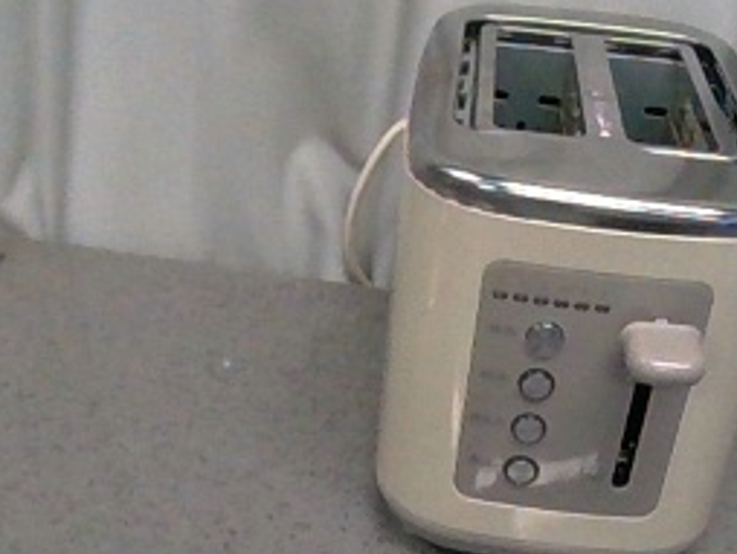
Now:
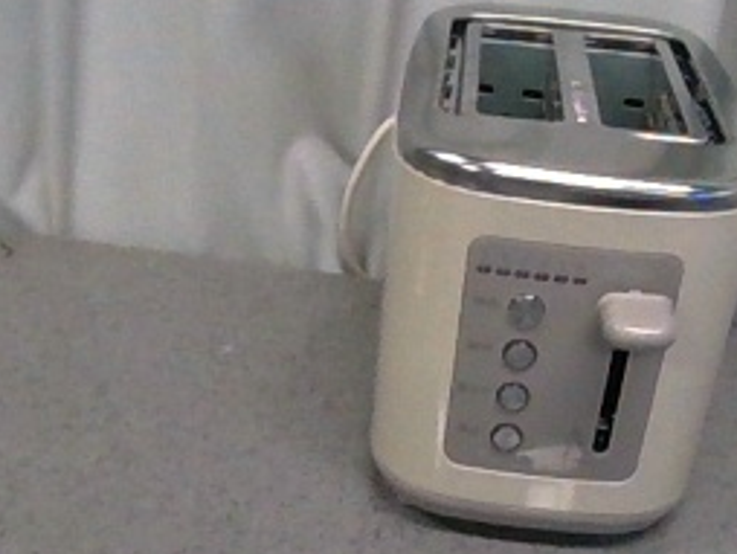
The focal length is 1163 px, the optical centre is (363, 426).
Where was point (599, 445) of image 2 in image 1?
[618, 479]
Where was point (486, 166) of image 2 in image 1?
[502, 186]
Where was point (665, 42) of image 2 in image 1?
[691, 47]
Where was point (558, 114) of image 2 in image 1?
[578, 126]
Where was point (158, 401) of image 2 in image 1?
[153, 420]
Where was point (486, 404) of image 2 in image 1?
[499, 435]
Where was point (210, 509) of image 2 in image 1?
[206, 538]
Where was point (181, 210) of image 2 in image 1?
[180, 215]
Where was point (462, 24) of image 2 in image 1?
[477, 27]
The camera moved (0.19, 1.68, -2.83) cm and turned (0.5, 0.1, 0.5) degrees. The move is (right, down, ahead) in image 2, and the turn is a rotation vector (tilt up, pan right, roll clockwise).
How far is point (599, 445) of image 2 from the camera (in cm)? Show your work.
In image 1: (618, 479)
Lens distortion: small
Without the rotation = (618, 479) rotated by (-0.5, -0.1, -0.5) degrees = (616, 487)
Disparity in y = 487 - 445 = 42 px
Pixels from centre = 487 - 426 = 61 px
Depth = (focal length * move down - pixels from centre * move ahead) / disparity = (1163 * 1.68 - 61 * (-2.83)) / 42 = (1953.84 - (-172.63)) / 42 = 2126.47 / 42 = 50.6 cm
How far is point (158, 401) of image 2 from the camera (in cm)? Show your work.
In image 1: (153, 420)
Lens distortion: small
Without the rotation = (153, 420) rotated by (-0.5, -0.1, -0.5) degrees = (151, 432)
Disparity in y = 432 - 401 = 31 px
Pixels from centre = 432 - 426 = 6 px
Depth = (focal length * move down - pixels from centre * move ahead) / disparity = (1163 * 1.68 - 6 * (-2.83)) / 31 = (1953.84 - (-16.98)) / 31 = 1970.82 / 31 = 63.6 cm
